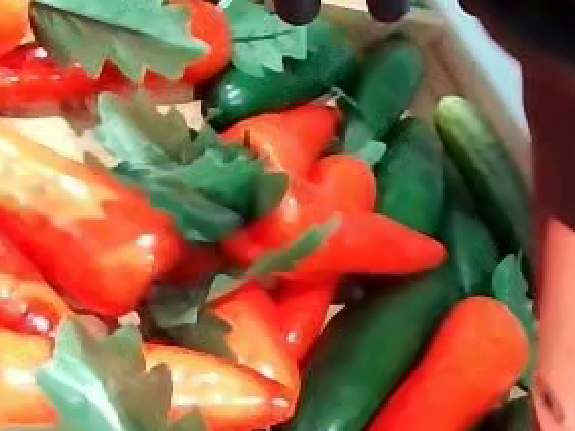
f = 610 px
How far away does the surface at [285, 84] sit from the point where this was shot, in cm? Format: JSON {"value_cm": 32.1}
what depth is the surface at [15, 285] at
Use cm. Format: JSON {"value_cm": 19.4}
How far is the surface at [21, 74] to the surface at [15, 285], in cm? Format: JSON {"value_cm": 11.1}
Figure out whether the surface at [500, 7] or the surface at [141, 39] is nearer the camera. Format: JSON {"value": "surface at [500, 7]"}
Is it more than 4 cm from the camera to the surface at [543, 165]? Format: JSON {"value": true}
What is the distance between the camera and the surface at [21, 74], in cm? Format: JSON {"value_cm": 26.5}
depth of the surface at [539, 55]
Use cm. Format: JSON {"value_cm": 6.1}
